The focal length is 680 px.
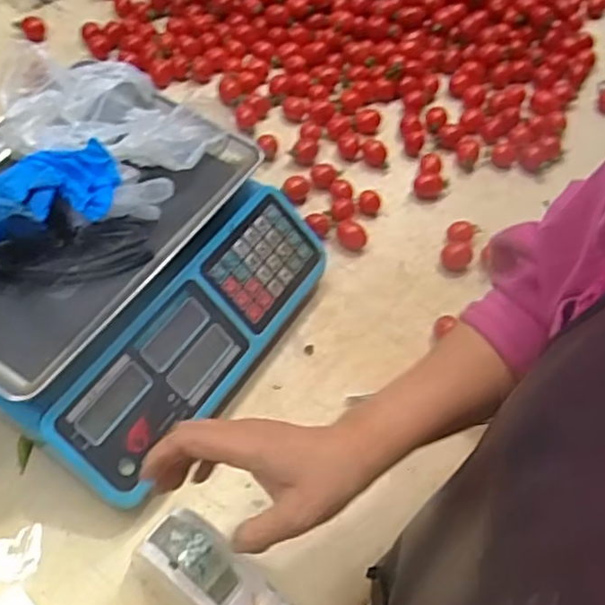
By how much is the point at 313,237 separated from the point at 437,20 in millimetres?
432

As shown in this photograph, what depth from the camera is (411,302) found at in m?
0.738

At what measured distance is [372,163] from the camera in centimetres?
84.1

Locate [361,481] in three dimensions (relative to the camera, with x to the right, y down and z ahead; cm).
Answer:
(3.7, 11.4, 43.4)

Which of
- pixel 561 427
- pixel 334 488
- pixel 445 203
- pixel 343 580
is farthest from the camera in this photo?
pixel 445 203

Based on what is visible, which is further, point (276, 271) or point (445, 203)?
point (445, 203)

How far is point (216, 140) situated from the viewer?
661 mm

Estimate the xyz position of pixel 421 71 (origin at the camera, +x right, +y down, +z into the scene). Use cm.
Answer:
(15.5, -30.4, 92.0)

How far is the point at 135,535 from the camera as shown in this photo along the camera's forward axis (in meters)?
0.560

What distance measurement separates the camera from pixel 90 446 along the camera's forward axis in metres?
0.529

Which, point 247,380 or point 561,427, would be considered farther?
point 247,380

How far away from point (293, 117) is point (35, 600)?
0.617m

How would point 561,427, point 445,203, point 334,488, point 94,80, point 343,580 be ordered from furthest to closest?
point 445,203 > point 94,80 > point 343,580 > point 334,488 > point 561,427

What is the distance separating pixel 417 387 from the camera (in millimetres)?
463

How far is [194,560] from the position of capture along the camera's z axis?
48.0cm

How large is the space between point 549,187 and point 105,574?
2.165 feet

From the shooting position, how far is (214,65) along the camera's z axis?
0.901 meters

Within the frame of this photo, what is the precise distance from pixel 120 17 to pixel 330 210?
1.412 feet

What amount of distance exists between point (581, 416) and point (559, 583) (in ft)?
0.224

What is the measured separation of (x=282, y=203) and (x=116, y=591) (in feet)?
1.289

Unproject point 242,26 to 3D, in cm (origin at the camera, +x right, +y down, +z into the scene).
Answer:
(-8.2, -37.0, 91.9)

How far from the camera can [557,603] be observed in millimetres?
259

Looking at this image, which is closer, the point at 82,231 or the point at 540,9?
the point at 82,231
